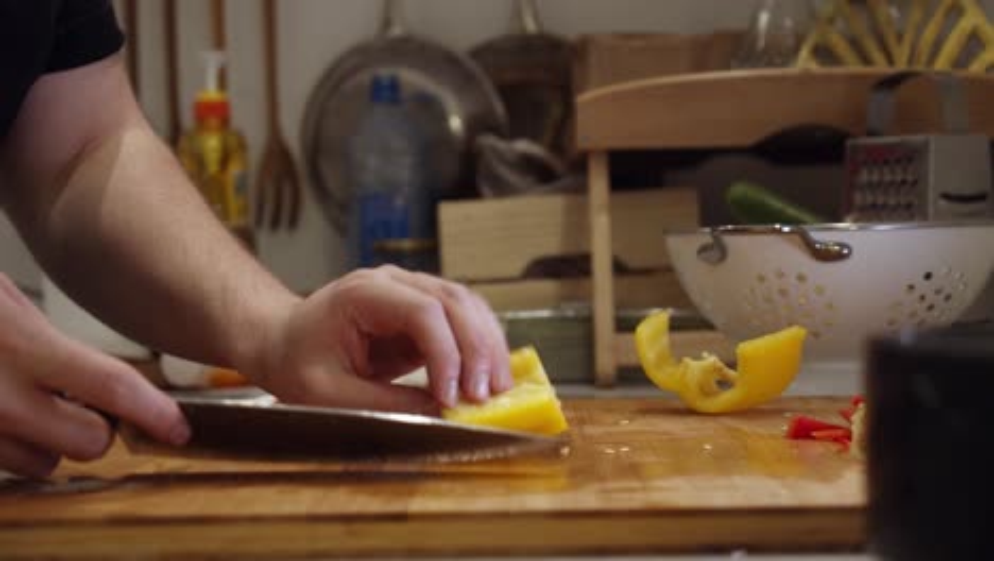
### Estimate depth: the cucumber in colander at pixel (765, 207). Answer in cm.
151.9 cm.

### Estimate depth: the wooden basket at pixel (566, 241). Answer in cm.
169.3 cm.

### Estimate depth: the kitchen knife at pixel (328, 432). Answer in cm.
102.5 cm.

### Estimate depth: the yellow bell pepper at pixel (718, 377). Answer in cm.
124.4 cm.

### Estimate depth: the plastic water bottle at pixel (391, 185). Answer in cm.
189.7 cm.

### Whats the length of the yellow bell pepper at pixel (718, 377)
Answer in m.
0.097 m.

